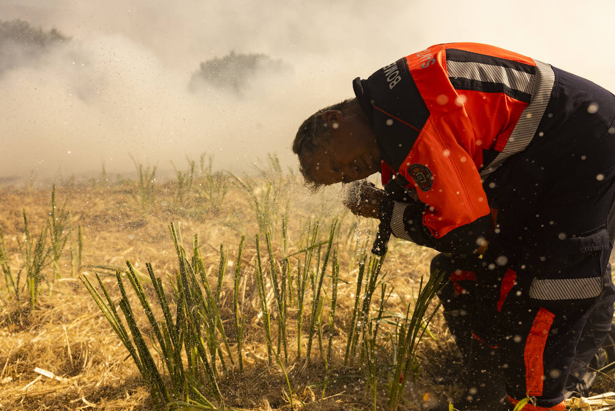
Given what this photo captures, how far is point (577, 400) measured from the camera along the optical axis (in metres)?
1.83

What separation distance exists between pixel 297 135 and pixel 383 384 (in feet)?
4.38

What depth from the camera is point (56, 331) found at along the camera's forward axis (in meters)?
2.25

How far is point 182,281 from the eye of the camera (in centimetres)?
141

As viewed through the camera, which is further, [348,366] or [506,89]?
[348,366]

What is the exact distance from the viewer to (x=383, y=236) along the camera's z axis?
66.1 inches

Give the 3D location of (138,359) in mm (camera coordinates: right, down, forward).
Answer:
(-673, 610, 1456)

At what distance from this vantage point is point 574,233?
1440 mm

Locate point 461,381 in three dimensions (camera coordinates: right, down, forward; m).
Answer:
(0.86, 0.98, 2.05)

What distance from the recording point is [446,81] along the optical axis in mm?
1303

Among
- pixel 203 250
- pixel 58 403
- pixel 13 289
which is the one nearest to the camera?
pixel 58 403

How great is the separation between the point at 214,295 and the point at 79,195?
10.2ft

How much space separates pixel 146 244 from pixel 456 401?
314 cm

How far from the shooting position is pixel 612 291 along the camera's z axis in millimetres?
1948

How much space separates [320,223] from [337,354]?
5.44 ft

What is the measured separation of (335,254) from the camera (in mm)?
1828

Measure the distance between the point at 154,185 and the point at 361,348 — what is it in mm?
3375

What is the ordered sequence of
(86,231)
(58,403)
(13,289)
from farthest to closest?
1. (86,231)
2. (13,289)
3. (58,403)

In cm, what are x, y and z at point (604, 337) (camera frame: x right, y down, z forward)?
(161, 71, 199)

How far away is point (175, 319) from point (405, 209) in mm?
1948

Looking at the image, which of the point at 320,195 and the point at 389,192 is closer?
the point at 389,192

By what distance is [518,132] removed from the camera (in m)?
1.40

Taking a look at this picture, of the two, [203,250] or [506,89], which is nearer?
[506,89]
